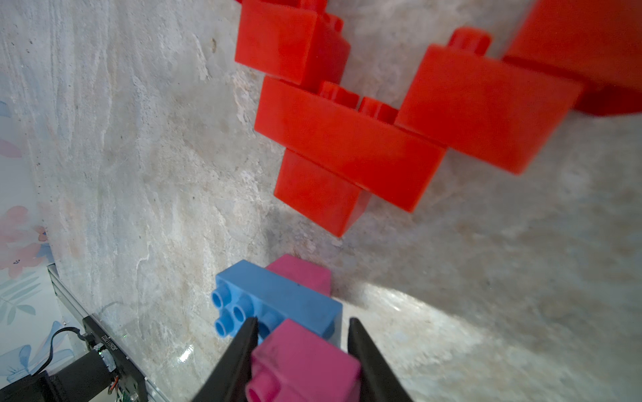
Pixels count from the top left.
Of the point at (x=257, y=303) and the point at (x=152, y=298), the one with the larger depth is the point at (x=152, y=298).
The range from the camera to the point at (x=155, y=334) is 274 millimeters.
The camera depth at the point at (x=76, y=224) is 334 millimeters.
The photo places the point at (x=411, y=48) at a depth of 83 millimeters.
